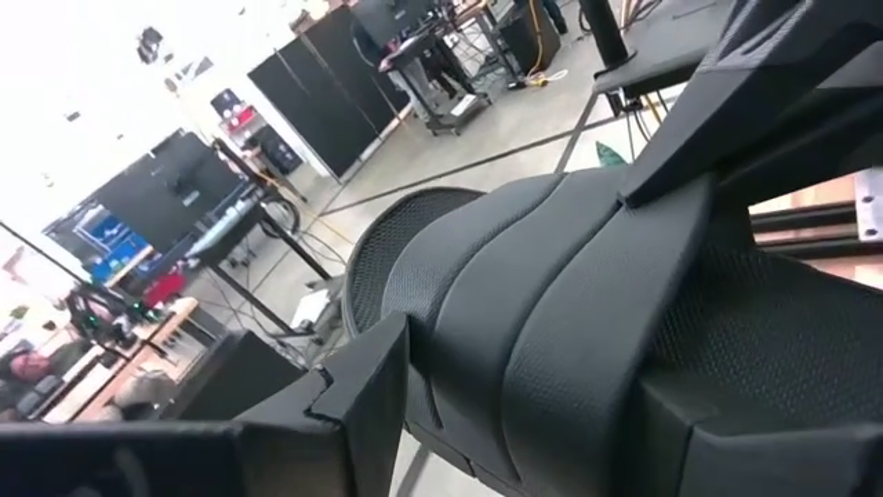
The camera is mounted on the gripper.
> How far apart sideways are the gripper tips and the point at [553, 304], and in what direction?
Roughly 1.1 cm right for the point at [553, 304].
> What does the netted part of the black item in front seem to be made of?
Black mesh fabric
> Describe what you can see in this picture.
A black padded object with curved seams and mesh areas fills much of the view, with dark gripper-like parts near the edges. Behind it, the tilted view shows a bright room with a pale floor, desks, monitors, loose cables and tall dark panels. At least one person is partly visible in the background.
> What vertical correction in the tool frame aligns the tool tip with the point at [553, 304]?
1.6 cm up in the wrist view.
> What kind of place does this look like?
It looks like a busy indoor workshop or lab with desks, screens and cables.
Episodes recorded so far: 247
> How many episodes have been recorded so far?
So far, 247 episodes have been recorded.
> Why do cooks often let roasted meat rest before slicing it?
Resting helps the meat hold on to its juices when it is cut.
